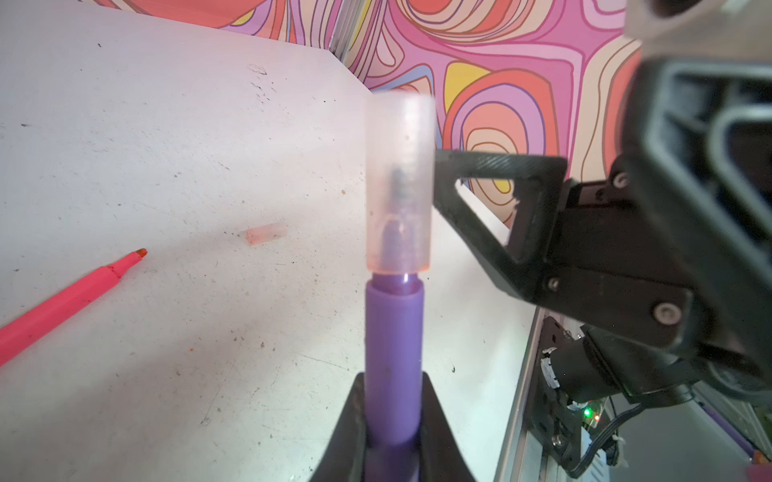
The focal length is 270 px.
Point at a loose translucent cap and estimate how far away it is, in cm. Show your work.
Pixel: (266, 233)
Opposite edges: (246, 238), (286, 229)
Span in the image = sqrt((286 - 246)^2 + (238 - 229)^2) = 41 px
Real span ≈ 3.9 cm
Distance from the camera = focal length * real span / span in the image = 270 * 3.9 / 41 = 25.7 cm
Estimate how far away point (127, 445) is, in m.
0.154
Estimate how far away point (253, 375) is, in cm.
20.3
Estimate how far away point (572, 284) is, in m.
0.116
